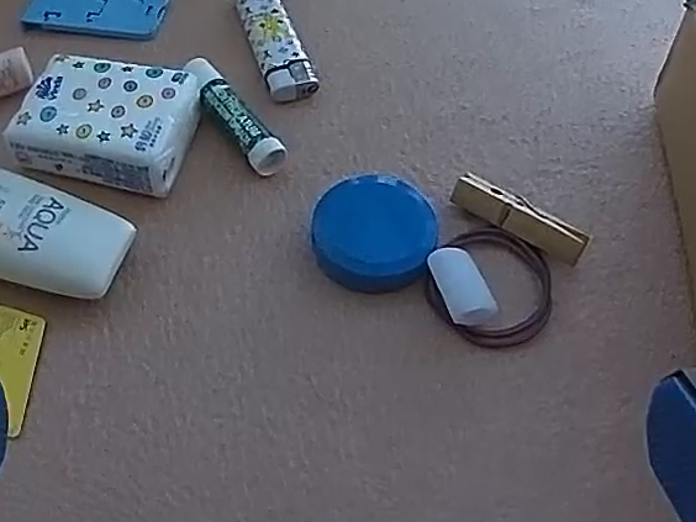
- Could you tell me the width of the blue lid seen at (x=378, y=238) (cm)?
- 4.9 cm.
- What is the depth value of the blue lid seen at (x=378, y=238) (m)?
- 0.291 m.
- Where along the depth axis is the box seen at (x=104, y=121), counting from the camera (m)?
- 0.309 m.
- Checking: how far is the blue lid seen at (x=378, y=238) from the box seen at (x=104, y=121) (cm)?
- 12.3 cm.
